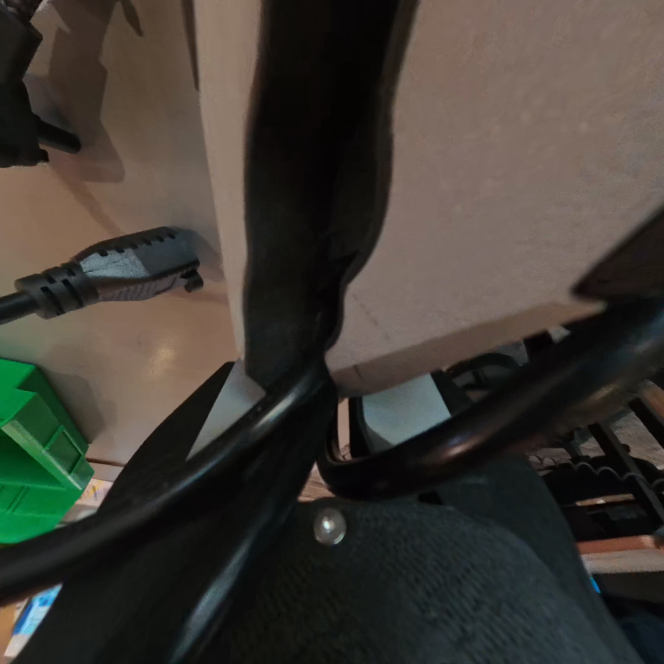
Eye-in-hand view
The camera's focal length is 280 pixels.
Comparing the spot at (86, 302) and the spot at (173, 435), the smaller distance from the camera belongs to the spot at (173, 435).
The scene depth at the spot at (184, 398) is 27.4 centimetres.
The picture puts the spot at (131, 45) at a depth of 10.0 centimetres.
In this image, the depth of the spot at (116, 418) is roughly 30.8 centimetres.
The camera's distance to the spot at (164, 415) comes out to 30.1 centimetres.
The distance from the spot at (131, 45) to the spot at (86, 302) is 9.7 centimetres.
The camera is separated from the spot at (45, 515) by 31.0 centimetres.
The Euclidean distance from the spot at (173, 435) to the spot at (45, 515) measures 41.0 centimetres.
